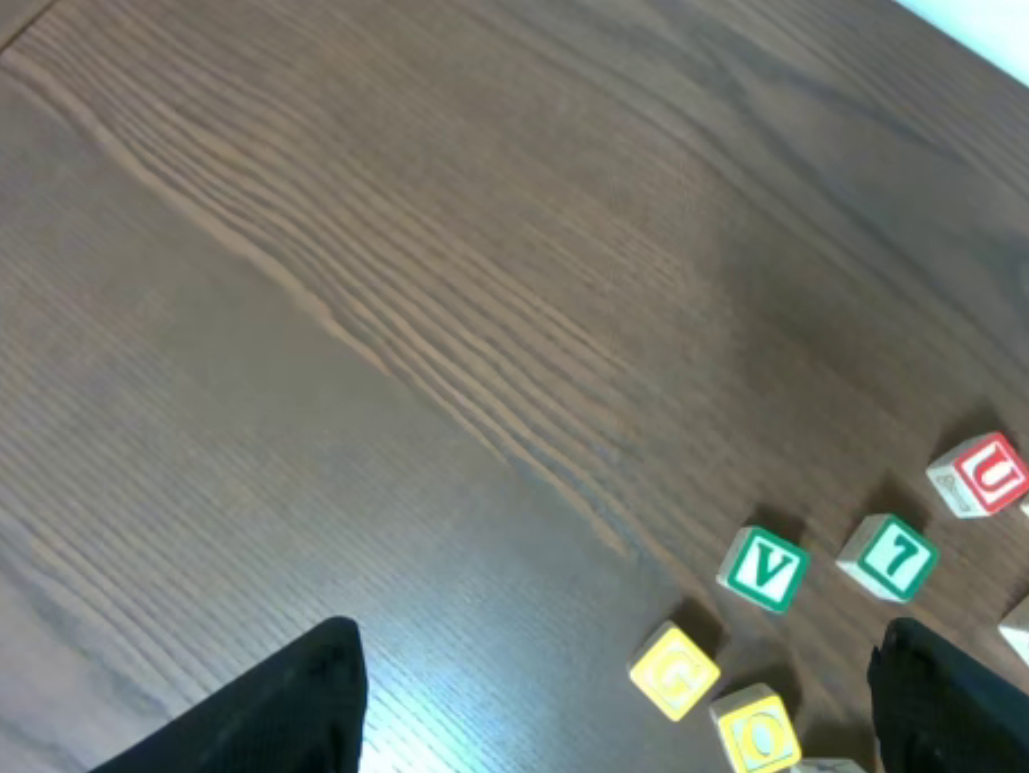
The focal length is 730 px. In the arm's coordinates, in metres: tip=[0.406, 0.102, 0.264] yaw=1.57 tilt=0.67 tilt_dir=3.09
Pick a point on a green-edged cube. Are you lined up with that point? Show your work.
Green-edged cube: pixel (766, 564)
Spot straight below the gripper: (584, 589)
Error right in the picture ≈ 0.082 m
Error up in the picture ≈ 0.013 m
Picture right, in the arm's axes = (cos(yaw), sin(yaw)) = (cos(1.57), sin(1.57)) = (0.001, 1.000)
Picture up, in the arm's axes = (-sin(yaw), cos(yaw)) = (-1.000, 0.001)
Move = error right * picture right + error up * picture up = 0.082 * (0.001, 1.000) + 0.013 * (-1.000, 0.001) = (-0.013, 0.082) m
Goal = tip + move = (0.406, 0.102) + (-0.013, 0.082) = (0.393, 0.184) m
Length of the move = sqrt((-0.013)^2 + 0.082^2) = 0.083 m
Lined up (within 0.02 m)? 0.083 >= 0.02, so no
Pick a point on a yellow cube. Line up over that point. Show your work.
Yellow cube: pixel (676, 672)
Spot straight below the gripper: (584, 589)
Error right in the picture ≈ 0.041 m
Error up in the picture ≈ -0.034 m
Picture right, in the arm's axes = (cos(yaw), sin(yaw)) = (cos(1.57), sin(1.57)) = (0.001, 1.000)
Picture up, in the arm's axes = (-sin(yaw), cos(yaw)) = (-1.000, 0.001)
Move = error right * picture right + error up * picture up = 0.041 * (0.001, 1.000) + (-0.034) * (-1.000, 0.001) = (0.034, 0.041) m
Goal = tip + move = (0.406, 0.102) + (0.034, 0.041) = (0.440, 0.143) m
Length of the move = sqrt(0.034^2 + 0.041^2) = 0.053 m
Lined up before moving (within 0.02 m)? 0.053 >= 0.02, so no
